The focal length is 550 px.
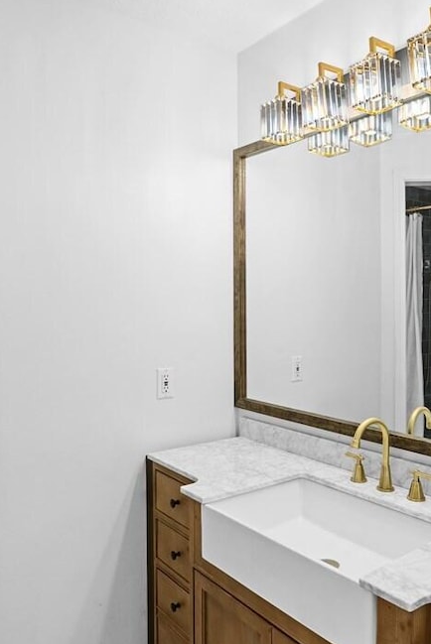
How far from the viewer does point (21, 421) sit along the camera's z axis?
6.37ft

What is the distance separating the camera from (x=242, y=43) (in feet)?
7.76

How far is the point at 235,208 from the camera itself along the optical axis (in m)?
2.44

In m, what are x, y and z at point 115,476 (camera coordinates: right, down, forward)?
(-0.38, 0.60, 2.15)

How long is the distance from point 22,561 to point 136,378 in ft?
2.45

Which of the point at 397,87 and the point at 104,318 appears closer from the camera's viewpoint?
the point at 397,87

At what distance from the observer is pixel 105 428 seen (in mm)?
2125

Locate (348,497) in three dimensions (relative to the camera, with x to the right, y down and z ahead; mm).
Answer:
(421, 558, 1736)

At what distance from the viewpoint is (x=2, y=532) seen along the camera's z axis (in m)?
1.90

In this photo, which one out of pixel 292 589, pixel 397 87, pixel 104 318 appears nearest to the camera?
pixel 292 589

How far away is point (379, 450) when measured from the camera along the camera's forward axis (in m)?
1.83

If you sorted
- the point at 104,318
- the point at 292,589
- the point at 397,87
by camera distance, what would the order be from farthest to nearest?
the point at 104,318 > the point at 397,87 > the point at 292,589

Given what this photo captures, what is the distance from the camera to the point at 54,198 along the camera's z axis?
2005 mm

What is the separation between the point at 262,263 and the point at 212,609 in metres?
1.33

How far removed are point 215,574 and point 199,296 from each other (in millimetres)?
1120

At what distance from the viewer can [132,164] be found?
218 cm

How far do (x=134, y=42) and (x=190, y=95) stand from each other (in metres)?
0.29

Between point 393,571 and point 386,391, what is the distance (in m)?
0.73

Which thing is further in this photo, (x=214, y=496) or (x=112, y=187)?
(x=112, y=187)

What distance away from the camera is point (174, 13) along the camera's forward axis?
7.03ft

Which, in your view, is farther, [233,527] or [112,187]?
[112,187]

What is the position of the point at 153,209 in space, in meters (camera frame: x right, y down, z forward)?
(-0.25, -0.45, 2.24)

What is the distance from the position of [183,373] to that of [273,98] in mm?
1184
